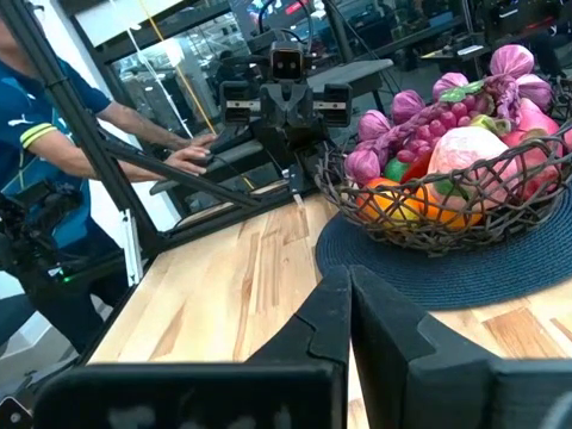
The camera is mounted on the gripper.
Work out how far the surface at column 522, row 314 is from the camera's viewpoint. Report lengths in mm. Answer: approx. 292 mm
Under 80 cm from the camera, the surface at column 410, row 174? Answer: yes
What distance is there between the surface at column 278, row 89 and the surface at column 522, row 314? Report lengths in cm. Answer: approx. 41.0 cm
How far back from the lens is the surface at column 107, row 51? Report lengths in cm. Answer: approx. 350.5 cm
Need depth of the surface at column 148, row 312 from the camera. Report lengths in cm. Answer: approx. 57.0 cm
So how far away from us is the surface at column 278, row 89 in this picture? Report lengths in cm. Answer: approx. 54.4 cm
